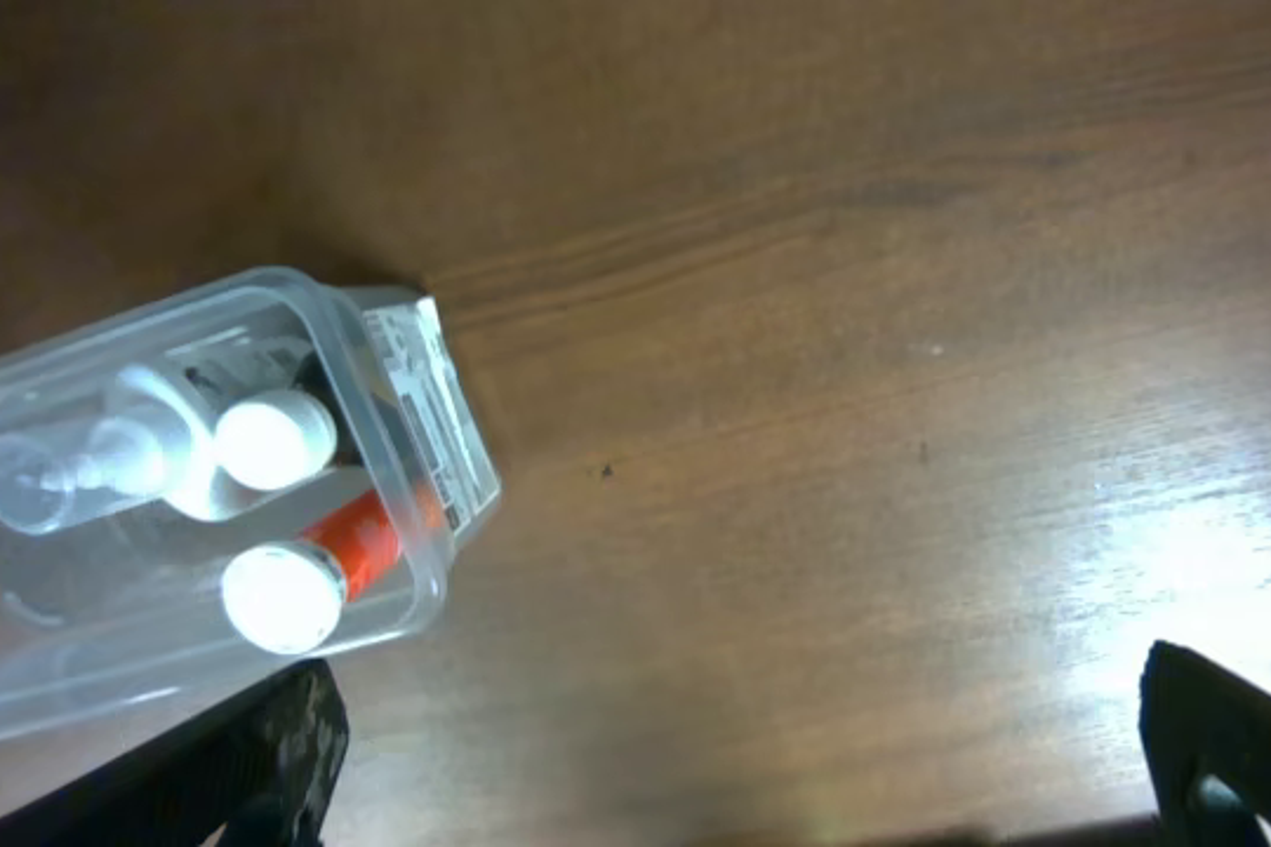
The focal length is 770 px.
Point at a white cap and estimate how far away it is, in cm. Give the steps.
Pixel: (276, 431)
Edge pixels: (256, 395), (294, 484)
Size in the image = sqrt((294 - 256)**2 + (484 - 395)**2) = 97 px
Physical size ~ 2.9 cm
Distance = focal length * physical size / size in the image = 770 * 2.9 / 97 = 23.0 cm
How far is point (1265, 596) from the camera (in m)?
0.333
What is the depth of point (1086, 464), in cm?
32.8
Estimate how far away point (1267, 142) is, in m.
0.291
